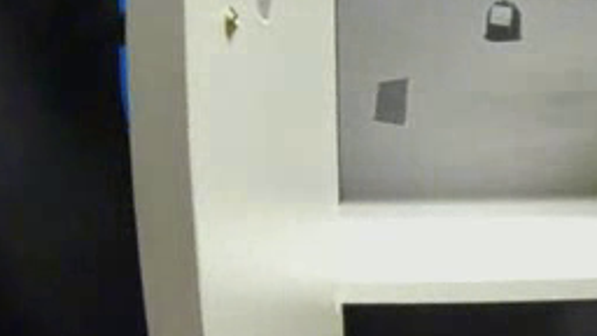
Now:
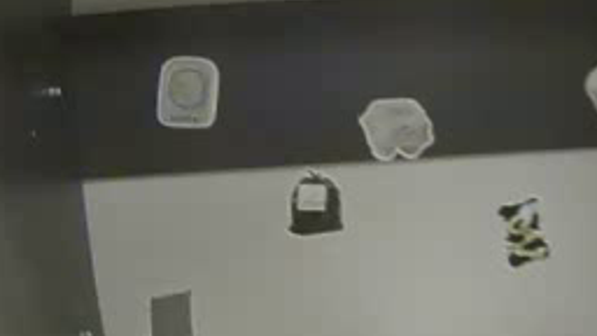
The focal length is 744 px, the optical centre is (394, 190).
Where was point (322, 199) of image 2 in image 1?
[508, 17]
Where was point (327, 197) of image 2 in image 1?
[511, 16]
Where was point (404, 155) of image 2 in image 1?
out of view
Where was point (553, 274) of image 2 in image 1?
out of view
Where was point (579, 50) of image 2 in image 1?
out of view
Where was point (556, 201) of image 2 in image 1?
out of view
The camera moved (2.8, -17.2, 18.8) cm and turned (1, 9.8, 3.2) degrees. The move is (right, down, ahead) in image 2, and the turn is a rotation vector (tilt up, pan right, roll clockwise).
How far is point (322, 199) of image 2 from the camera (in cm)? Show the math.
In image 1: (508, 17)
Lens distortion: too large to triangulate
Depth ≈ 46.6 cm
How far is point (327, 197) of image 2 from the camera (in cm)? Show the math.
In image 1: (511, 16)
Lens distortion: too large to triangulate
Depth ≈ 46.6 cm
